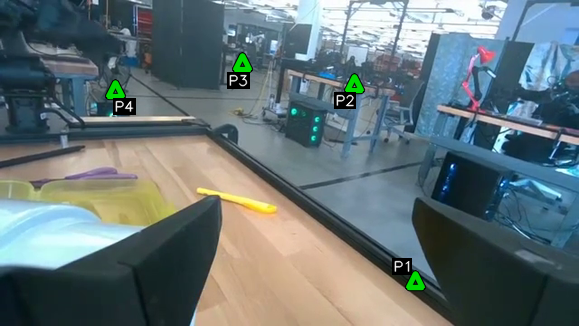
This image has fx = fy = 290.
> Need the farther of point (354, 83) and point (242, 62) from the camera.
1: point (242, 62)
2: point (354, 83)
1
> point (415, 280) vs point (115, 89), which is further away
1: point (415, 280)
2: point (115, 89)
2
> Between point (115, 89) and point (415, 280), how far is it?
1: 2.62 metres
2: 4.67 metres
2
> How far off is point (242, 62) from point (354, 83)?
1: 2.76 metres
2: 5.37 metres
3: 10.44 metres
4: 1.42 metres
1
